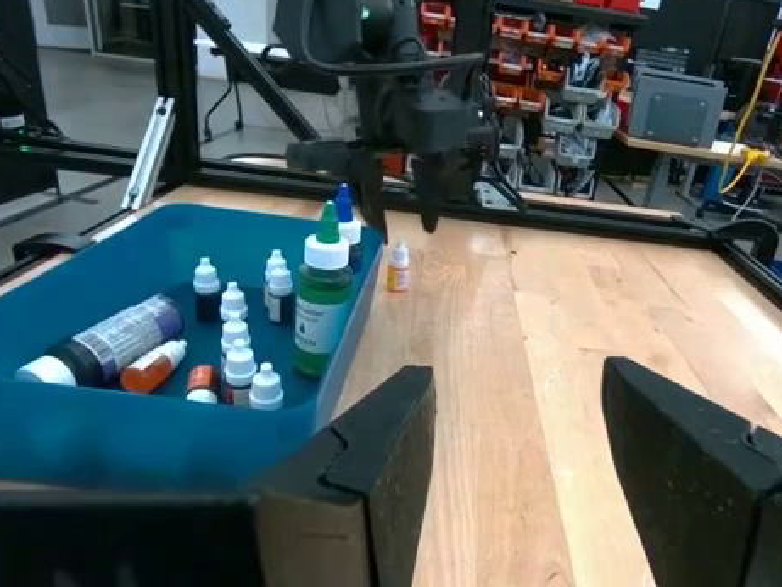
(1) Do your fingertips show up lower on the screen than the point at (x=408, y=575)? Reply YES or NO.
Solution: NO
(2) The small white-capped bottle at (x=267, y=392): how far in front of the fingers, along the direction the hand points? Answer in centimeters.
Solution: 15 cm
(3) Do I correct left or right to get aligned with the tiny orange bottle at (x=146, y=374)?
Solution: Left
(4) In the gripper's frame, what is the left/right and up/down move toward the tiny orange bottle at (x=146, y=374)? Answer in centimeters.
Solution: 20 cm left; 11 cm down
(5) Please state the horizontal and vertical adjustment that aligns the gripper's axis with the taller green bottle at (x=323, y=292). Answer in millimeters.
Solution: 103 mm left; 71 mm down
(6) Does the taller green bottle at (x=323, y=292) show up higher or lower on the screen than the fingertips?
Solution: Higher
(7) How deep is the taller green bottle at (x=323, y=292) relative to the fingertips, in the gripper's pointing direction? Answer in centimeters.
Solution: 23 cm
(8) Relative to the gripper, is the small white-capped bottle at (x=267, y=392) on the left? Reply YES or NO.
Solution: YES
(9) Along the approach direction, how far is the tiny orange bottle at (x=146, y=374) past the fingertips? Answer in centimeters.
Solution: 18 cm
